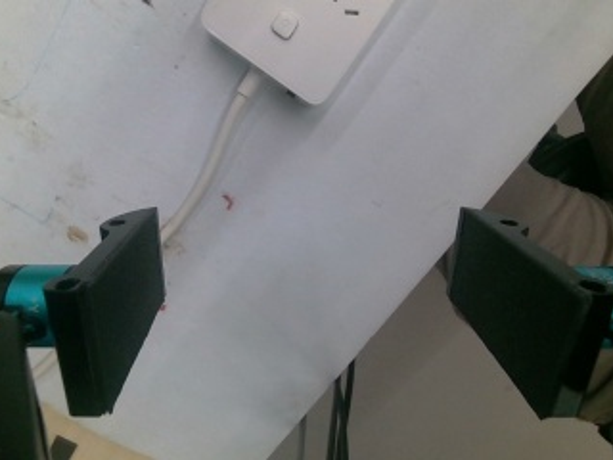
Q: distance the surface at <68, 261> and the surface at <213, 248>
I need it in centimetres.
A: roughly 10.8 cm
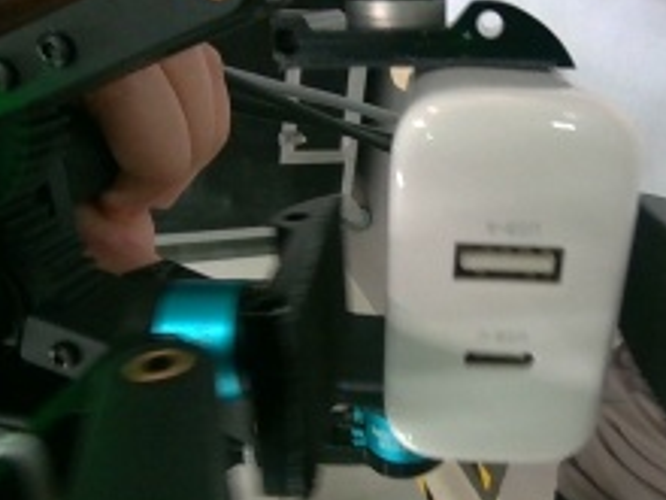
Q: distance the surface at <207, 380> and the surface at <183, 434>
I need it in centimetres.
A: roughly 0.8 cm
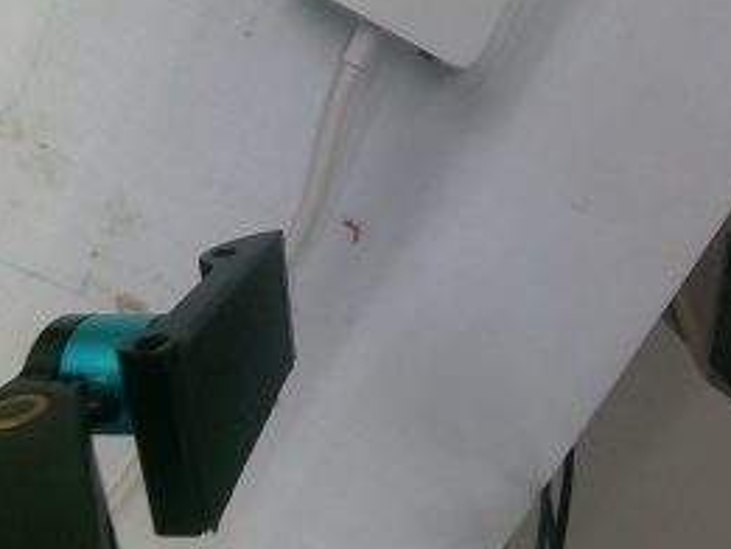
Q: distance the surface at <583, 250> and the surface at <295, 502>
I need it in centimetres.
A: roughly 19.2 cm
